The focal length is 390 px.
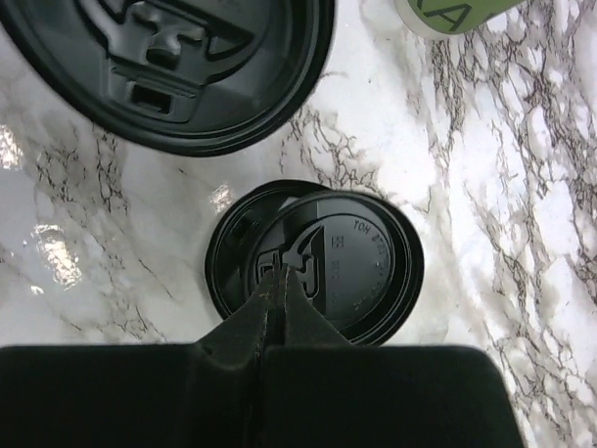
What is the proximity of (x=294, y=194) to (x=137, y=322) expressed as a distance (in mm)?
110

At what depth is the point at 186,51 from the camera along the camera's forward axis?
112mm

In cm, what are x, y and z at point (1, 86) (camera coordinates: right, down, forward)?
(-14.3, -6.6, 18.3)

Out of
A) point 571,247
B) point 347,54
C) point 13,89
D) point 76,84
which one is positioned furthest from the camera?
point 571,247

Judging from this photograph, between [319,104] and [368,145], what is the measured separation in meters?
0.04

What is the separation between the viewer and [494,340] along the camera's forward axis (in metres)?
0.27

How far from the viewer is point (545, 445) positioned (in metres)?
0.28

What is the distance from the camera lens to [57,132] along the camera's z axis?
19.0cm

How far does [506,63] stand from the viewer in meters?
0.28

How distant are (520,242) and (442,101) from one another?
4.64 inches

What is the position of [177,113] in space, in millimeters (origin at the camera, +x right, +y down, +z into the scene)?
(-37, -33, 116)

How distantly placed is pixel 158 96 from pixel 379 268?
0.14 metres

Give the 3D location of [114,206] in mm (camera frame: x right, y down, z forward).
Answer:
(-95, -9, 197)

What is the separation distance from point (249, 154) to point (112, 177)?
73 millimetres

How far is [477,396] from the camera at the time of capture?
3.1 centimetres

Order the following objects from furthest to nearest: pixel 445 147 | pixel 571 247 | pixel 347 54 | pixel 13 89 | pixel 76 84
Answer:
1. pixel 571 247
2. pixel 445 147
3. pixel 347 54
4. pixel 13 89
5. pixel 76 84

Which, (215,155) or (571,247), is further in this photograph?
(571,247)

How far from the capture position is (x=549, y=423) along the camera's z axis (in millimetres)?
285

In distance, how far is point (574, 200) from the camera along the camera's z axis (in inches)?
11.77

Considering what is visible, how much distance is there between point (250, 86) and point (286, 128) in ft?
0.35

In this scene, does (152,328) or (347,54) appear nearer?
(152,328)

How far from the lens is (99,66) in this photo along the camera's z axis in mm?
104

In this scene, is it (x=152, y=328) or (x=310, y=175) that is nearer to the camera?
(x=152, y=328)
